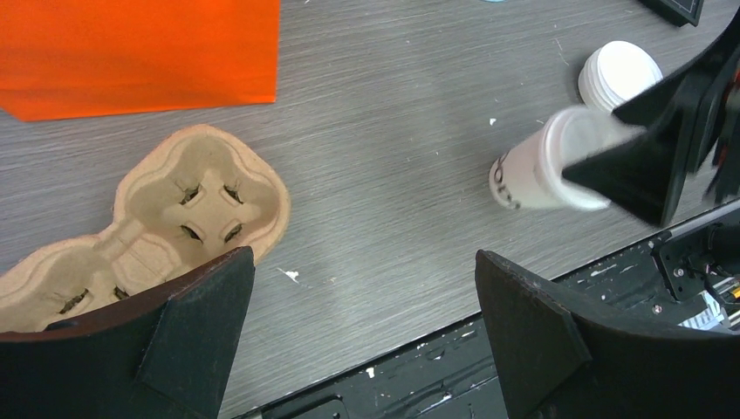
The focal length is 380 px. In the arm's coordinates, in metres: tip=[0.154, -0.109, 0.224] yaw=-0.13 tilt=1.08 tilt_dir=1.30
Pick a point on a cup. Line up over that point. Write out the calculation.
Cup: at (581, 131)
Spot straight below the gripper: (308, 272)
Error right in the image ~ 0.209 m
Error up in the image ~ 0.113 m
Image right, in the arm's axes = (cos(yaw), sin(yaw)) = (cos(-0.13), sin(-0.13)) = (0.992, -0.130)
Image up, in the arm's axes = (-sin(yaw), cos(yaw)) = (0.130, 0.992)
Move = error right * image right + error up * image up = 0.209 * (0.992, -0.130) + 0.113 * (0.130, 0.992) = (0.222, 0.085) m
Goal = tip + move = (0.154, -0.109) + (0.222, 0.085) = (0.376, -0.024) m
Distance to move = sqrt(0.222**2 + 0.085**2) = 0.238 m
Lined up to begin with (within 0.02 m)? 0.238 >= 0.02, so no
